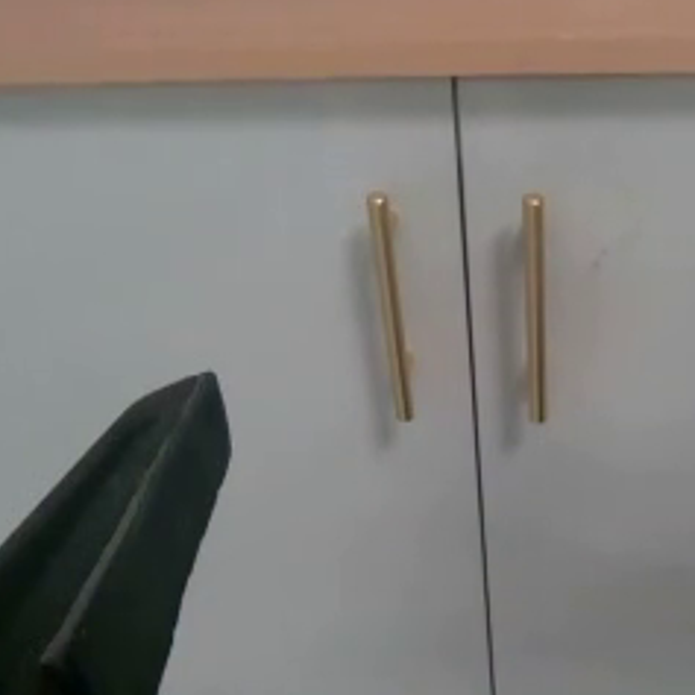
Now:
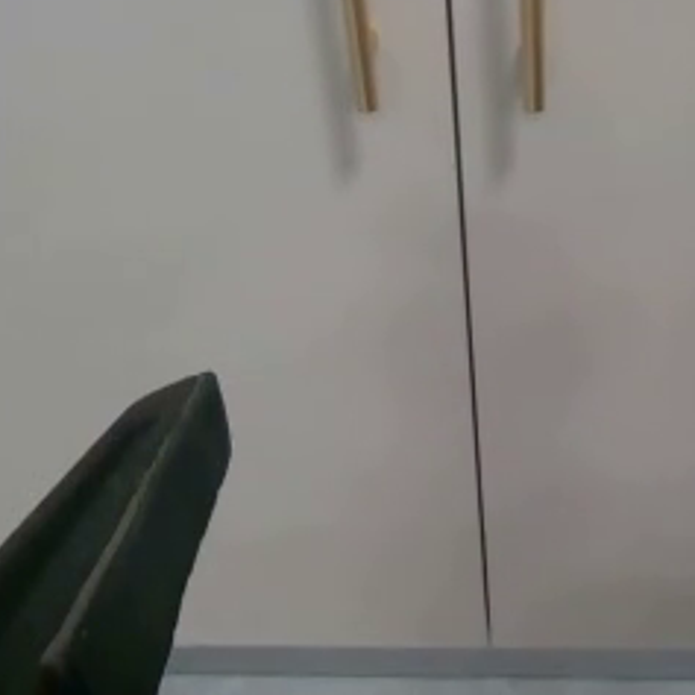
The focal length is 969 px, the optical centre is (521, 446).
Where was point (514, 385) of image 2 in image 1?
[520, 586]
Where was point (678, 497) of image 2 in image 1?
[659, 665]
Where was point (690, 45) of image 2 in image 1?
[664, 364]
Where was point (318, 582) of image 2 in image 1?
out of view
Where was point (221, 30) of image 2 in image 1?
[287, 354]
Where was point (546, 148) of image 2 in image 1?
[548, 429]
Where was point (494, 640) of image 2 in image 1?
out of view
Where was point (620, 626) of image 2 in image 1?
out of view
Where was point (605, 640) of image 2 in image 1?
out of view
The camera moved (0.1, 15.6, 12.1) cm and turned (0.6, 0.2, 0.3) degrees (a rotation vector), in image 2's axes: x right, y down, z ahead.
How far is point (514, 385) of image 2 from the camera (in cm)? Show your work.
In image 1: (520, 586)
Lens distortion: small
Without the rotation = (520, 586) rotated by (-0.6, -0.2, -0.3) degrees = (517, 596)
Parallax in y = 596 - 385 = 211 px
Pixels from centre = 596 - 446 = 150 px
Depth = (focal length * move down - pixels from centre * move ahead) / parallax = (969 * 15.6 - 150 * 12.1) / 211 = (15116.4 - 1815) / 211 = 13301.4 / 211 = 63.0 cm
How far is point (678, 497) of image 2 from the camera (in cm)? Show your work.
In image 1: (659, 665)
Lens distortion: small
Without the rotation = (659, 665) rotated by (-0.6, -0.2, -0.3) degrees = (657, 675)
Parallax in y = 675 - 497 = 178 px
Pixels from centre = 675 - 446 = 229 px
Depth = (focal length * move down - pixels from centre * move ahead) / parallax = (969 * 15.6 - 229 * 12.1) / 178 = (15116.4 - 2770.9) / 178 = 12345.5 / 178 = 69.4 cm
